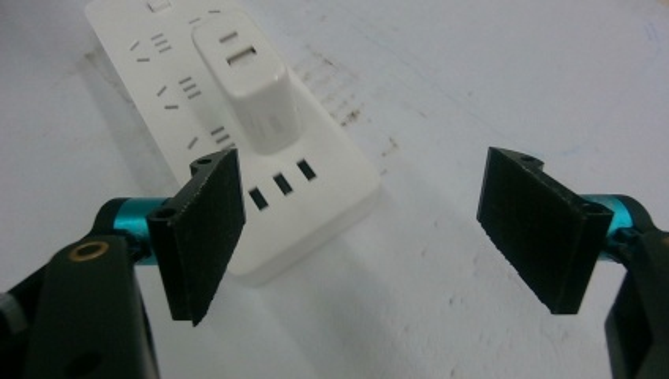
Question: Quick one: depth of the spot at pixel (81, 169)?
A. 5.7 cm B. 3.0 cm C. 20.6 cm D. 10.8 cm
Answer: C

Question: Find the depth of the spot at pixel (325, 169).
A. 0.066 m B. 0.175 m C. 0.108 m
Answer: B

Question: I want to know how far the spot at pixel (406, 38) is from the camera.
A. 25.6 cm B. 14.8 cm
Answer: A

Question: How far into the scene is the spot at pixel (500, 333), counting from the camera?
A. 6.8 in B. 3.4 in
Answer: A

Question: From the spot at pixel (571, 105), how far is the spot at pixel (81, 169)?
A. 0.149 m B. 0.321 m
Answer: B

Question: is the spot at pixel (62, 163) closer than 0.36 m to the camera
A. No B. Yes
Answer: B

